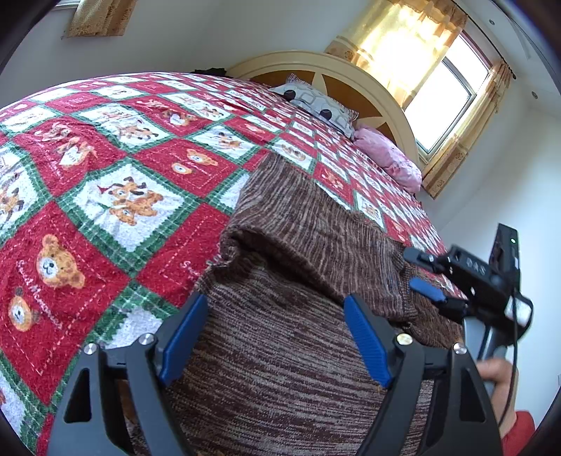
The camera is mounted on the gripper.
Is the spot at (434, 213) or the spot at (126, 98) the nearer one? Use a full sentence. Of the spot at (434, 213) and the spot at (126, 98), the shallower in depth is the spot at (126, 98).
Is the spot at (380, 223) or the spot at (331, 407) the nearer one? Use a full sentence. Of the spot at (380, 223) and the spot at (331, 407), the shallower in depth is the spot at (331, 407).
Is the spot at (372, 189) or the spot at (201, 133) the nearer one? Use a full sentence. Of the spot at (372, 189) and the spot at (201, 133), the shallower in depth is the spot at (201, 133).
What distance separates the spot at (281, 255) from the camera? Report lengths in cm. Use a full sentence. The distance between the lens and the spot at (281, 255) is 15.3 cm.
Please determine how far apart the spot at (281, 255) and the spot at (201, 133) are. Report lengths in cm. Use a full sentence. The distance separating the spot at (281, 255) and the spot at (201, 133) is roughly 23.4 cm.
